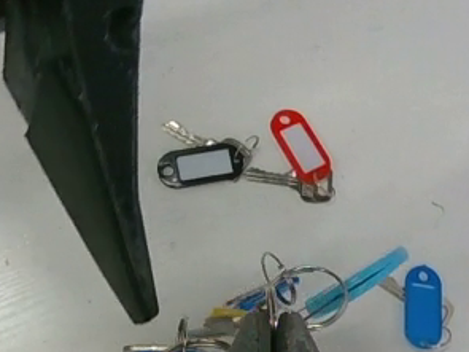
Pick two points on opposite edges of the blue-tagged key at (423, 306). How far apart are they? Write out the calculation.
True size ≈ 4.8 cm
Endpoints: (423, 265), (423, 348)
Apparent size = 348 − 265 = 83 px
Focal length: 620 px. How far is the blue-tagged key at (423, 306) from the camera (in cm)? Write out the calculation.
Depth = focal length × true size / apparent size = 620 × 4.8 / 83 = 35.9 cm
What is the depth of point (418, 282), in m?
0.355
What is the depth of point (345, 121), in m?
0.375
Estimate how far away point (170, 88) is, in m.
0.358
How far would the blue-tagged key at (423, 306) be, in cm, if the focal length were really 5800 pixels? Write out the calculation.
Depth = focal length × true size / apparent size = 5800 × 4.8 / 83 = 335.4 cm
